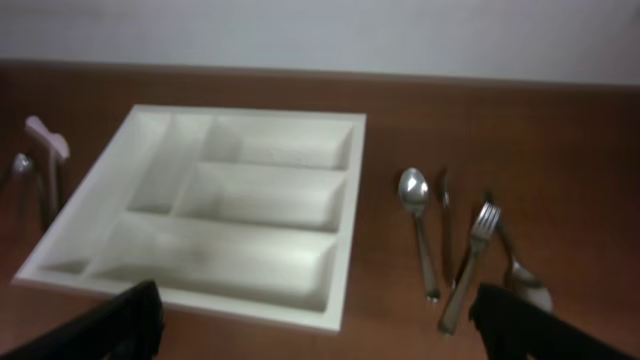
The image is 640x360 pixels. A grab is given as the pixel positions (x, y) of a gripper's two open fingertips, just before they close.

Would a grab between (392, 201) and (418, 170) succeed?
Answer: Yes

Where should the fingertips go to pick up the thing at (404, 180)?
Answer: [[391, 204], [426, 170]]

